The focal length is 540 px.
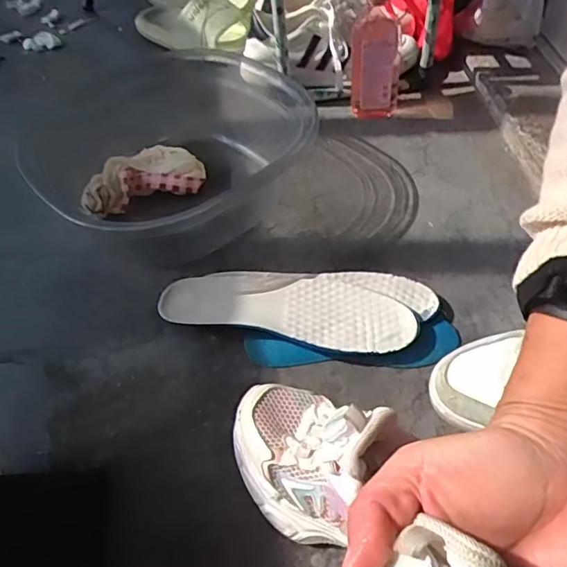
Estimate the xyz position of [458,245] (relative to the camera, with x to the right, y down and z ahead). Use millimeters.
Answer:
(187, -40, 573)

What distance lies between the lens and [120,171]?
627mm

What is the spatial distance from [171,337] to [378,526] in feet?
1.153

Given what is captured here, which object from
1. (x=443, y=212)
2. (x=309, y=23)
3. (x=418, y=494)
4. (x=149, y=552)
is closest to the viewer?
(x=418, y=494)

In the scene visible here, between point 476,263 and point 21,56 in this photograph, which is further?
point 21,56

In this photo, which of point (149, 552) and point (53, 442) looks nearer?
point (149, 552)

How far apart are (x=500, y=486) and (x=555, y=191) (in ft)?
0.423

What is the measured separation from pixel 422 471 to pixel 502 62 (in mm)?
692

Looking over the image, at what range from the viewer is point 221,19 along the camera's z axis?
2.644 feet

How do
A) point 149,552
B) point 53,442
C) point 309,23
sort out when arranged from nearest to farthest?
1. point 149,552
2. point 53,442
3. point 309,23

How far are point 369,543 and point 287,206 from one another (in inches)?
17.95

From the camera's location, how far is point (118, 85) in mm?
717

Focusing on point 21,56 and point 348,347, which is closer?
point 348,347

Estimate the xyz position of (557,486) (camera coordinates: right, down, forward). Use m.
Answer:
(0.106, 0.079, 0.208)

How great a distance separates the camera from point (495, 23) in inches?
28.33

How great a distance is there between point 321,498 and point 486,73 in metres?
0.613

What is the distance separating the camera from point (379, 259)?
0.561 meters

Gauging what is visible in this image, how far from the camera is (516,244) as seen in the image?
560 millimetres

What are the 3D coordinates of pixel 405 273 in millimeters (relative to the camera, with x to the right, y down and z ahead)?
(124, -10, 546)

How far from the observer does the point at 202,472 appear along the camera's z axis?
43.7cm

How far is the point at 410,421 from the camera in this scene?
45.1 centimetres

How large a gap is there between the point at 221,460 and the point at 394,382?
163 mm

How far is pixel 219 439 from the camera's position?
454mm
